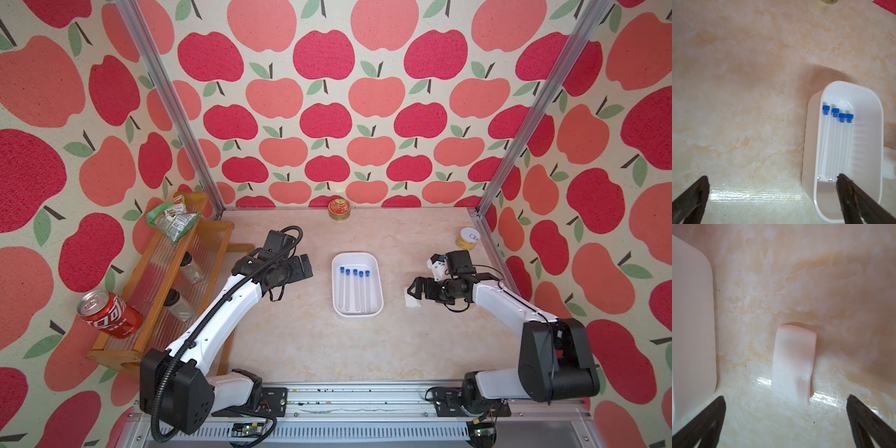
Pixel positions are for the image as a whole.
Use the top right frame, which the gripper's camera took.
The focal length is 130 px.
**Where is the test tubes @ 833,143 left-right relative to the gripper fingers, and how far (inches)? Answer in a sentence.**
The off-center distance of the test tubes @ 833,143 from the gripper centerline is 6.1 inches to the right.

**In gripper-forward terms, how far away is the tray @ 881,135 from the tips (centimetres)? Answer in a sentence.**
Measured along the approach axis, the fingertips are short of the tray @ 881,135 by 15.4 centimetres.

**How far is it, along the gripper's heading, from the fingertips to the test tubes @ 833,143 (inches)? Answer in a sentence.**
The approach-axis offset between the TCP and the test tubes @ 833,143 is 7.0 inches.

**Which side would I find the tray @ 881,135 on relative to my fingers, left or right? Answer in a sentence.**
The tray @ 881,135 lies to the gripper's right.

